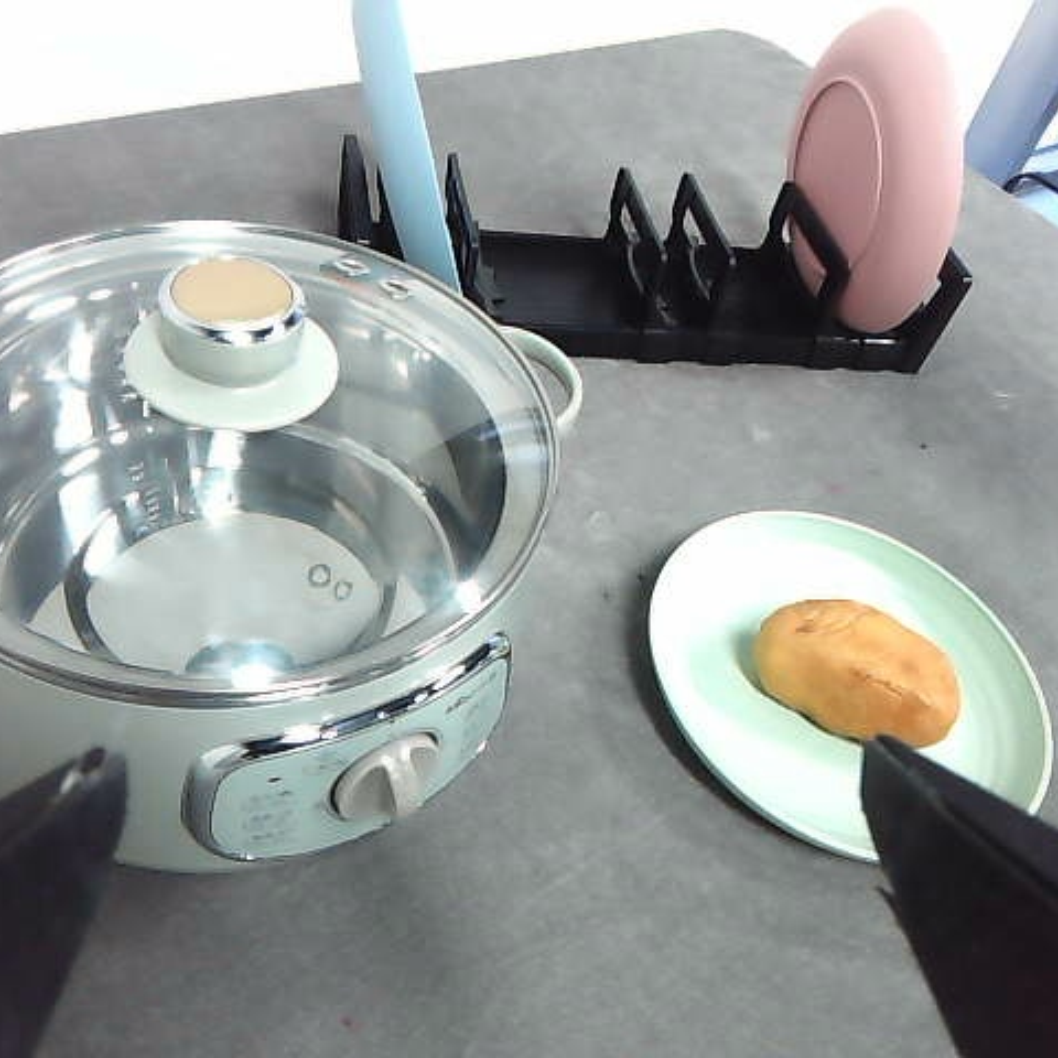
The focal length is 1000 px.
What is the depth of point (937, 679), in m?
0.464
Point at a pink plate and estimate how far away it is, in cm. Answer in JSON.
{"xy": [878, 142], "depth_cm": 59.7}
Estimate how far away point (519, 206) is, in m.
0.777
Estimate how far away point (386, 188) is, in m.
0.534
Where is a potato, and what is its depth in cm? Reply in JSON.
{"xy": [834, 660], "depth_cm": 46.5}
